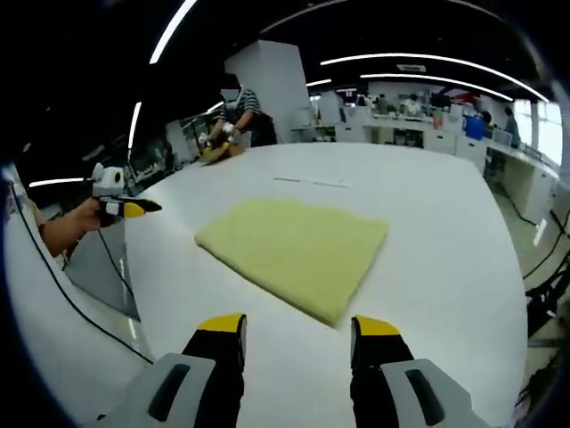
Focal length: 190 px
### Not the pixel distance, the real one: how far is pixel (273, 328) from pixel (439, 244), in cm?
about 27.5 centimetres

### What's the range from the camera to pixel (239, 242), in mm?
about 343 millimetres

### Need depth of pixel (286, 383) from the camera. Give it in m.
about 0.142 metres

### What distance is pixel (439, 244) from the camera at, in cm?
about 23.5 centimetres

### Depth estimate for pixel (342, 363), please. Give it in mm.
about 149 millimetres

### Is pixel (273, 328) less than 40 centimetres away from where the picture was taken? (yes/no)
yes

